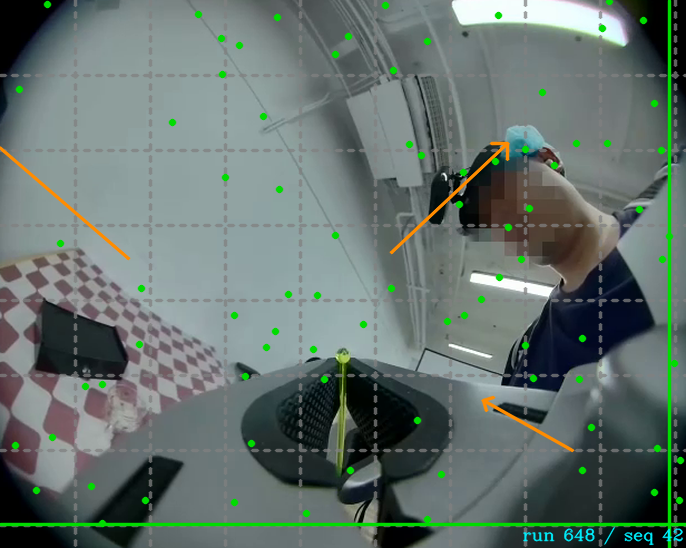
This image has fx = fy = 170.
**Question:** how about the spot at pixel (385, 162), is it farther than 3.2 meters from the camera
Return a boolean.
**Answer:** false

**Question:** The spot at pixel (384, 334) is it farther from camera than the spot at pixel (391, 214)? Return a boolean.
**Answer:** true

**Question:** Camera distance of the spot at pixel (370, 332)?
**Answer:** 2.68 meters

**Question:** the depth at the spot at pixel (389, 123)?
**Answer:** 1.16 meters

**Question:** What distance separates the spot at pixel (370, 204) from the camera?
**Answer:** 2.03 meters

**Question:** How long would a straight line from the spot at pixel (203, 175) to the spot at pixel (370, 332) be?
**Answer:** 2.79 meters

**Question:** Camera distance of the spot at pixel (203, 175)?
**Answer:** 0.71 meters

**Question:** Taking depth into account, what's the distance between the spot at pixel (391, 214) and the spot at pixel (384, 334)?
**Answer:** 2.27 meters

